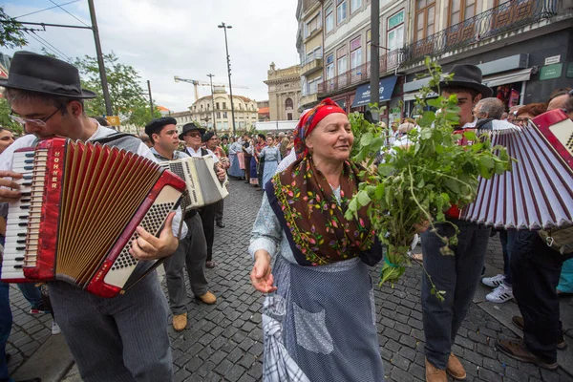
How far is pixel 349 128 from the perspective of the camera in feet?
5.55

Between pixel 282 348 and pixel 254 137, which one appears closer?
pixel 282 348

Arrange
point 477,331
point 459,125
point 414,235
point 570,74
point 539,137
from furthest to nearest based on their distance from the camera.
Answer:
point 570,74
point 477,331
point 459,125
point 539,137
point 414,235

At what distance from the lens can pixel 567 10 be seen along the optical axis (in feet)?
25.3

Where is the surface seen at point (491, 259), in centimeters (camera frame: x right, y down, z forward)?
(320, 107, 420)

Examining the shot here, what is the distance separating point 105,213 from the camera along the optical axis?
1.47 meters

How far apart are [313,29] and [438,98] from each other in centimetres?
2820

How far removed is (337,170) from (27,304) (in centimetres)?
468

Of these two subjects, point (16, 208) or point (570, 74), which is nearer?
point (16, 208)

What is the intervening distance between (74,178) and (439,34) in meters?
15.0

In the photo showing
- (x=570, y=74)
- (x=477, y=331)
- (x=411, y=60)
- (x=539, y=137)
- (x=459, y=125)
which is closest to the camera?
(x=539, y=137)

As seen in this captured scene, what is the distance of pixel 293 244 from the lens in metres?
1.59

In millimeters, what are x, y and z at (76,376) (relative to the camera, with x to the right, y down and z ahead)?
(-1958, 1735, 2510)

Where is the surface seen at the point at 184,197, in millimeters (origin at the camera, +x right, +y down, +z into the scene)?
(-638, 39, 1685)

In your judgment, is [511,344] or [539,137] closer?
[539,137]

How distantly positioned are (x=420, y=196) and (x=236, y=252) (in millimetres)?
4219

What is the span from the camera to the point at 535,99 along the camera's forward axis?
8.95 meters

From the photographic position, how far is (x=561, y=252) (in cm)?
201

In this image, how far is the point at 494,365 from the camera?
233 cm

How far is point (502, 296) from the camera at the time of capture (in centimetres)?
318

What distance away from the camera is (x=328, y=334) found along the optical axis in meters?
1.60

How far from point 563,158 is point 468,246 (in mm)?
827

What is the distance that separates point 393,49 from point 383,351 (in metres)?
16.8
